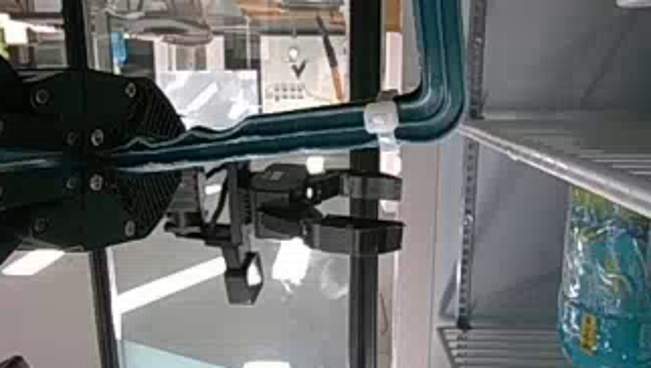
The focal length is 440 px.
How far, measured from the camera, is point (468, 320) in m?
0.61

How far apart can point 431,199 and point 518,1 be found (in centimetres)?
26.3

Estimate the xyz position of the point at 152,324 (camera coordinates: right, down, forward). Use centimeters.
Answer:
(-31.7, 25.8, 81.4)

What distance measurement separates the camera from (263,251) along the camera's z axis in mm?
702

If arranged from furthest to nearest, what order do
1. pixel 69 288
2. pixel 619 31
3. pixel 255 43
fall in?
pixel 69 288
pixel 255 43
pixel 619 31

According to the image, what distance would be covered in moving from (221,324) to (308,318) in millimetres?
166

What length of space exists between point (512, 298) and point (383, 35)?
15.56 inches

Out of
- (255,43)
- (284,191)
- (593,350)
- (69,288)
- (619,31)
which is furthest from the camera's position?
(69,288)

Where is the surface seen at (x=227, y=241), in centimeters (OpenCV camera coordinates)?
(-10.5, 6.1, 47.4)

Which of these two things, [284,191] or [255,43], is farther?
[255,43]

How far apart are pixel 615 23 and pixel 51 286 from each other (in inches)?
77.05

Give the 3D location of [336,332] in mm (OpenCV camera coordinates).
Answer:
(17, 228, 688)

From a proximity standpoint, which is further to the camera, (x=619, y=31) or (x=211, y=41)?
(x=211, y=41)

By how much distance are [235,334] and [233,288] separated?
1.014 ft

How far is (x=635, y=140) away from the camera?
34.5 cm

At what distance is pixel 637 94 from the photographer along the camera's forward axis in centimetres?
52.9

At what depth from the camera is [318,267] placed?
67.7 centimetres

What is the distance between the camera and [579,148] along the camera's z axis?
30.7 centimetres

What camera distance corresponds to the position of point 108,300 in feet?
2.71

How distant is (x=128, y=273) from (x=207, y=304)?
0.558 ft

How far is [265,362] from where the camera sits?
747mm

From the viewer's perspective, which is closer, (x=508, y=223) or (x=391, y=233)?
(x=391, y=233)

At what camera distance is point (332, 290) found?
0.67 metres
